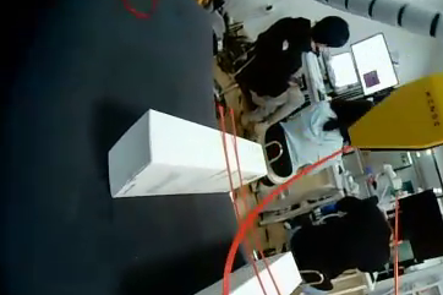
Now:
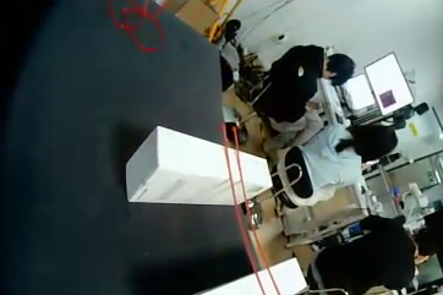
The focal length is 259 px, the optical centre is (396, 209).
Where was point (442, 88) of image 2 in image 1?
[426, 72]
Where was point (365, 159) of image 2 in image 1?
[347, 142]
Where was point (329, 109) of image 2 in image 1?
[312, 85]
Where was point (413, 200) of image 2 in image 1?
[386, 180]
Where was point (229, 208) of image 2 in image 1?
[220, 196]
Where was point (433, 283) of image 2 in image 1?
[400, 264]
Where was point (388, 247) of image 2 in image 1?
[365, 231]
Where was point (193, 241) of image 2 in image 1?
[184, 237]
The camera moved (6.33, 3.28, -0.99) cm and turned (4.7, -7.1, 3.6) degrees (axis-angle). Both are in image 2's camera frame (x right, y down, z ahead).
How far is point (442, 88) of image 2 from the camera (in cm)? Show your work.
In image 1: (426, 72)
Lens distortion: too large to triangulate
Estimated depth ≈ 524.4 cm
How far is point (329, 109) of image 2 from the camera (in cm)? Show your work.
In image 1: (312, 85)
Lens distortion: too large to triangulate
Estimated depth ≈ 203.0 cm
